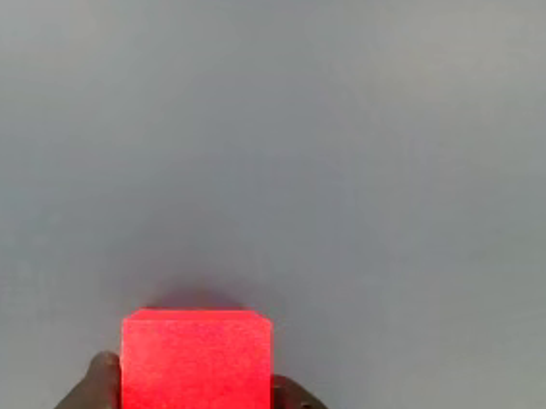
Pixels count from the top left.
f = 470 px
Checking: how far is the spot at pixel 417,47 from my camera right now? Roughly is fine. Roughly 18 cm from the viewpoint.
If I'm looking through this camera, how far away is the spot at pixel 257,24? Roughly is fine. Close to 17 cm.
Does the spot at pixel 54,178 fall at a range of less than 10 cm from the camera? No.
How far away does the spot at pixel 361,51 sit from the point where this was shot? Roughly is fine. I'd say 17 cm.
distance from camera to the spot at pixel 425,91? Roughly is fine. It's 17 cm away.
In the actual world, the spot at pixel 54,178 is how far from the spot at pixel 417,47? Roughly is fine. Best guess: 13 cm.
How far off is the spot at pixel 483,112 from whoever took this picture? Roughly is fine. Its depth is about 18 cm.
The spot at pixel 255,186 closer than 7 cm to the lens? No.
